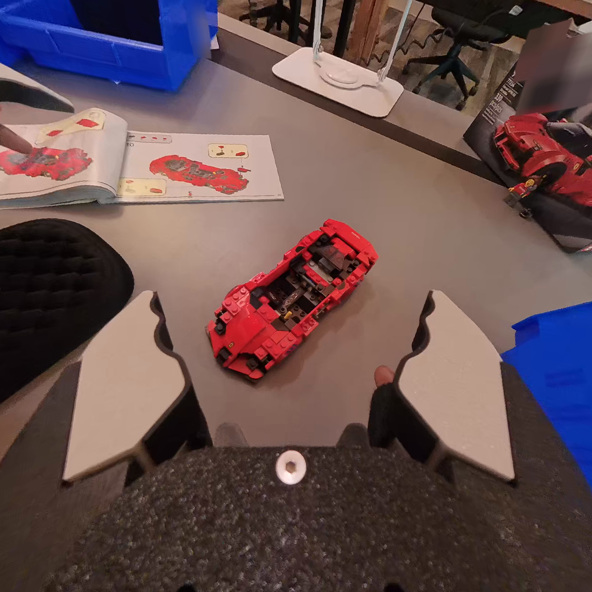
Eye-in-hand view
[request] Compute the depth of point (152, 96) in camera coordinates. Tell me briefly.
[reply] The z-distance from the camera to point (152, 96) is 36.0 cm.
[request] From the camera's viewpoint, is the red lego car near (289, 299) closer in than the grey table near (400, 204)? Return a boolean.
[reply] True
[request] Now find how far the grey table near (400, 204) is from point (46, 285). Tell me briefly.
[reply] As the crow flies, point (46, 285) to the grey table near (400, 204) is 37.5 cm.
